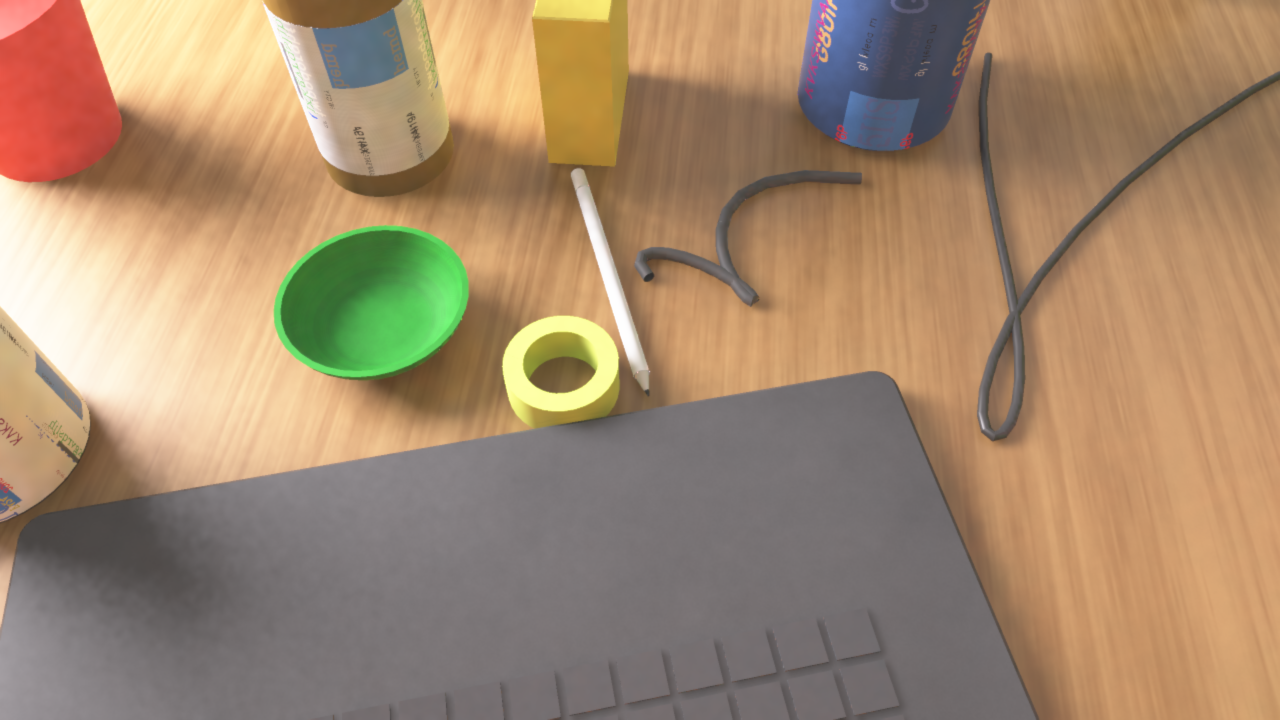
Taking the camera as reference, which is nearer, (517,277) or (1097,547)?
(1097,547)

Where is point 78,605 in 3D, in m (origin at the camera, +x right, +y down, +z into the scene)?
(-0.205, 0.090, 0.344)

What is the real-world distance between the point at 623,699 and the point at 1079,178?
350 mm

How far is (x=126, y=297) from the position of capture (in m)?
0.441

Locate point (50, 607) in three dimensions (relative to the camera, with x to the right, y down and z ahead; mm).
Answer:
(-215, 90, 343)

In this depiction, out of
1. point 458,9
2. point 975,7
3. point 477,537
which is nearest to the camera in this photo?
point 477,537

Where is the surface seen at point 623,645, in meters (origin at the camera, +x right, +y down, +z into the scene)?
(-0.006, 0.101, 0.334)

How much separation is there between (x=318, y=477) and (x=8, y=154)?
254 mm

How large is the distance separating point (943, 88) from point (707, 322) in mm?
168

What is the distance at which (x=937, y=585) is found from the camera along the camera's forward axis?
0.346 metres

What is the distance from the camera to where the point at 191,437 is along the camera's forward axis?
1.305 feet

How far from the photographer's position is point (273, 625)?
339 mm

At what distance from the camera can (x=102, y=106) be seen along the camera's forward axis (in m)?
0.482

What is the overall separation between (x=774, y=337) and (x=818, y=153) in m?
0.124

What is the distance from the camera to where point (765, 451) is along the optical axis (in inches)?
14.90

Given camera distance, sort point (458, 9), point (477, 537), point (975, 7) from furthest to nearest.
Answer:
point (458, 9)
point (975, 7)
point (477, 537)

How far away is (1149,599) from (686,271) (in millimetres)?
235

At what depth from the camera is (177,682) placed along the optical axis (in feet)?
1.075

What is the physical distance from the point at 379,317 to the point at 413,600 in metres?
0.141

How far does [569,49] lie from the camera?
0.430 m

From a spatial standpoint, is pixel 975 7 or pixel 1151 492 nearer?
pixel 1151 492

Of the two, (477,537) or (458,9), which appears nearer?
(477,537)

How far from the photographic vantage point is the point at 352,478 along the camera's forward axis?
0.373 meters
